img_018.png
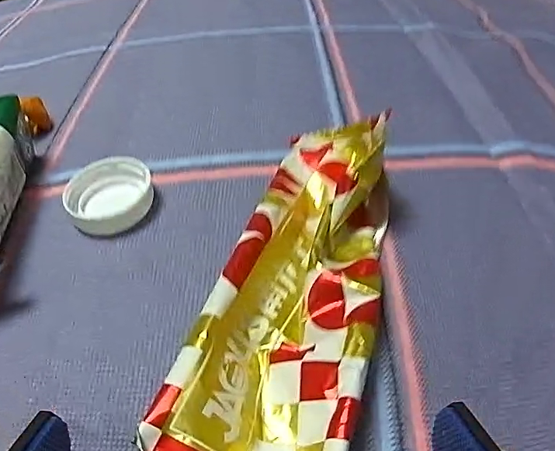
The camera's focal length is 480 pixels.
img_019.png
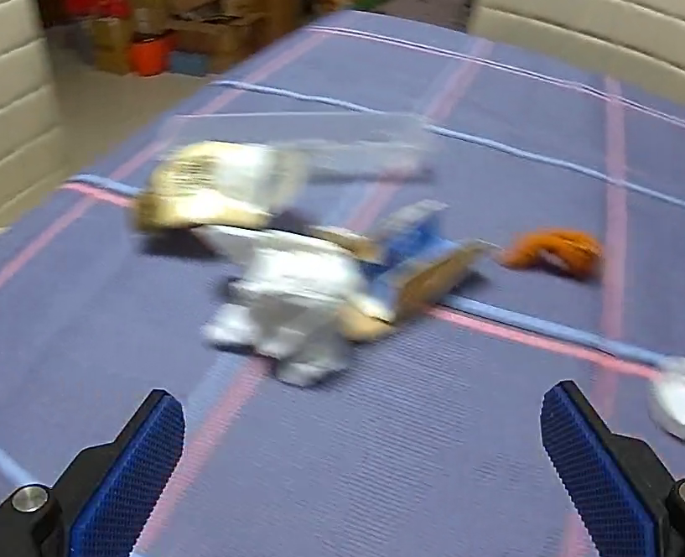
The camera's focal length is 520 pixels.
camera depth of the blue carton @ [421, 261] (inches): 9.1
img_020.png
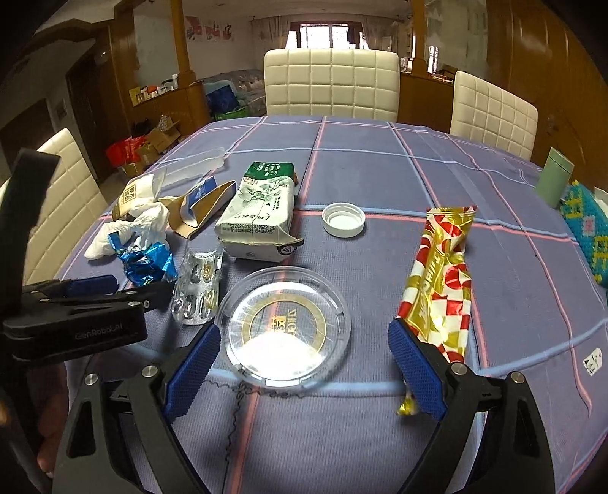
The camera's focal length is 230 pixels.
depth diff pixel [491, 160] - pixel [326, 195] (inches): 4.0
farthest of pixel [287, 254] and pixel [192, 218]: pixel [192, 218]
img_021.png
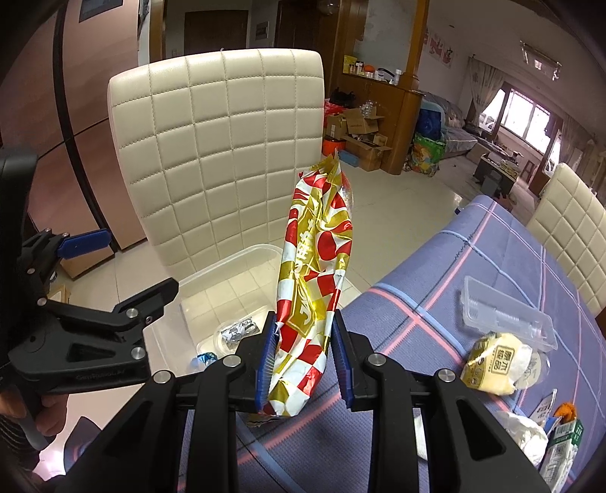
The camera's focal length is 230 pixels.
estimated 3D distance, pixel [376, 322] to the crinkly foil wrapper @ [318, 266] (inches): 3.2
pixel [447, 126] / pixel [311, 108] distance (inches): 168.5
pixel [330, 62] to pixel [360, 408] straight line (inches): 104.9
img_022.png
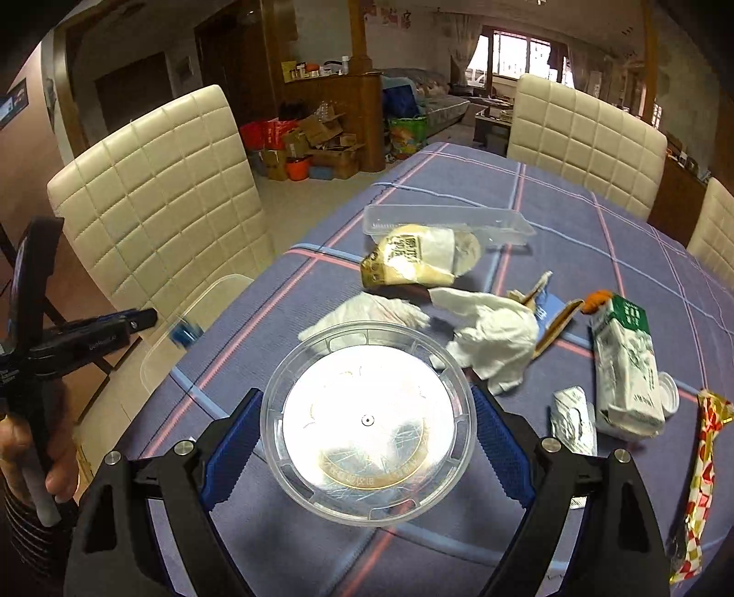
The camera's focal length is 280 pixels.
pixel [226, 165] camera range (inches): 17.9
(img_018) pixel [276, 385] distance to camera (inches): 5.2
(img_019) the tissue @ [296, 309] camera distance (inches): 7.8
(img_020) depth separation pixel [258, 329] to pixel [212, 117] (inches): 79.0
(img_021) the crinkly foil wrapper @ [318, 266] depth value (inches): 5.4
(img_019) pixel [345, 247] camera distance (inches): 9.0
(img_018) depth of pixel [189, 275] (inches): 6.9
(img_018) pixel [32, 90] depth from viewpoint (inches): 11.6
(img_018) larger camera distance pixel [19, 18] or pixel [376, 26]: pixel [19, 18]
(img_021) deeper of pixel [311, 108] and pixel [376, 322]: pixel [311, 108]
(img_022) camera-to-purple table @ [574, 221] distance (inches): 11.7
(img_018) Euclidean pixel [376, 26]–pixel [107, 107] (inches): 8.3
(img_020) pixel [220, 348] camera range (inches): 5.6
